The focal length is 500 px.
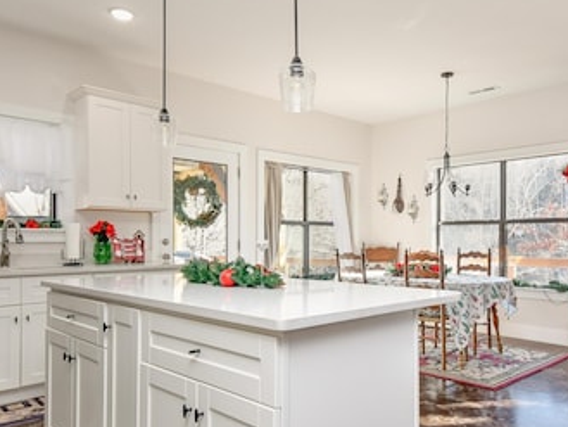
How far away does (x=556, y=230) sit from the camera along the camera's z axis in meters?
5.20

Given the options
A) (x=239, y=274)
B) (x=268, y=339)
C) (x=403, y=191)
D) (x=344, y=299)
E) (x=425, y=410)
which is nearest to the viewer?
(x=268, y=339)

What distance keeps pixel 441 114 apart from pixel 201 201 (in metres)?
3.18

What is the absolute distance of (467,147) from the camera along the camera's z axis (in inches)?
234

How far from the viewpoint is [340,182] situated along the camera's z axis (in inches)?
264

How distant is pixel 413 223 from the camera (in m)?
6.53

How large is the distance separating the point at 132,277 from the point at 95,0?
6.64ft

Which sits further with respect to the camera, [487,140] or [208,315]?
[487,140]

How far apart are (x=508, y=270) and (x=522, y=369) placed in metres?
1.74

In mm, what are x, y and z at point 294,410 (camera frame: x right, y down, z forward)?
(33, 545, 1372)

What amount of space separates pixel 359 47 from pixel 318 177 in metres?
2.40

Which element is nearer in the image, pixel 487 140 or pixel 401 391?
pixel 401 391

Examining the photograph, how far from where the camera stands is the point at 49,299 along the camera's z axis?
2789 mm

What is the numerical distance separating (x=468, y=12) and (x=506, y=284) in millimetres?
2258

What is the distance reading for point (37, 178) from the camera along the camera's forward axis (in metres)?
4.37

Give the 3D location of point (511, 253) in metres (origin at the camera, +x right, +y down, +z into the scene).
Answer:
(2.64, 0.46, 5.56)

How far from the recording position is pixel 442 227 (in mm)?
6236

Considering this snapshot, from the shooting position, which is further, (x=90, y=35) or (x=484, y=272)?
(x=484, y=272)

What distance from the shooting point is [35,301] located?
12.3 ft

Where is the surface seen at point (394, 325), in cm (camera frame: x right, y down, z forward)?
(38, 38, 168)

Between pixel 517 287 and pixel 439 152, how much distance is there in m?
1.91

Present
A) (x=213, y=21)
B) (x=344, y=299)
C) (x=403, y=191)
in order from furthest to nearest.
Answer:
(x=403, y=191) > (x=213, y=21) > (x=344, y=299)

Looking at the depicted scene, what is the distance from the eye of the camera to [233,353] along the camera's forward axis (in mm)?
1512
